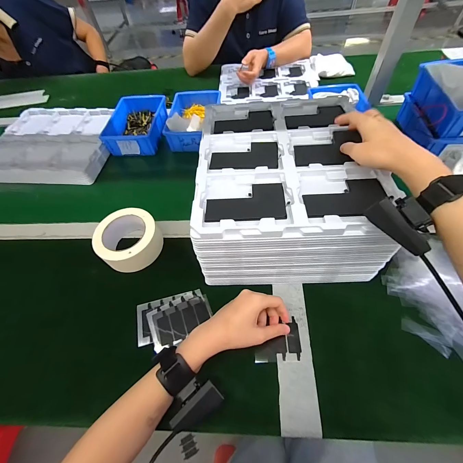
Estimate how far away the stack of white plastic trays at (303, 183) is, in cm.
42.8
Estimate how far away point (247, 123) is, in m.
0.43
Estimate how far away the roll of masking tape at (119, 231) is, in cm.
44.4
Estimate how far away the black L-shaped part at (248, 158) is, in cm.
38.2
